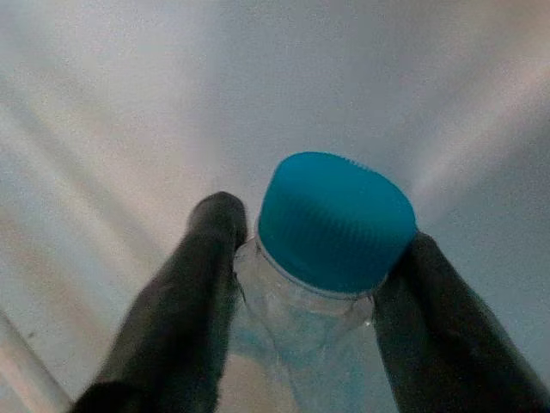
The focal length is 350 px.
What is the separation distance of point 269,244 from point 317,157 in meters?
0.024

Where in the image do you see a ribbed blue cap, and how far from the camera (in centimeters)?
(334, 220), 6.7 centimeters

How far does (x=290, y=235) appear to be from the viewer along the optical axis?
2.72 inches

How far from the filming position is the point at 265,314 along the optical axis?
7.7cm

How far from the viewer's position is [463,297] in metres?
0.064

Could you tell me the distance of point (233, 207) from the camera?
0.274 feet

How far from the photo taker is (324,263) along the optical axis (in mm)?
69

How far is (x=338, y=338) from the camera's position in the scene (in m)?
0.082

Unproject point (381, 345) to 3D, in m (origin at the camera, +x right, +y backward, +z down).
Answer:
(0.023, -0.075, 0.031)

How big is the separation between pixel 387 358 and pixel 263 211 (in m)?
0.041

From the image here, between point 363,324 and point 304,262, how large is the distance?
0.023m

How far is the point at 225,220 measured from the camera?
0.249 feet

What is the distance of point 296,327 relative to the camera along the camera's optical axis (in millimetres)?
79

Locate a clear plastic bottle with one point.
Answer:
(301, 318)

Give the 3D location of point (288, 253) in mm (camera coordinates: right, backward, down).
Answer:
(3, -70, 10)
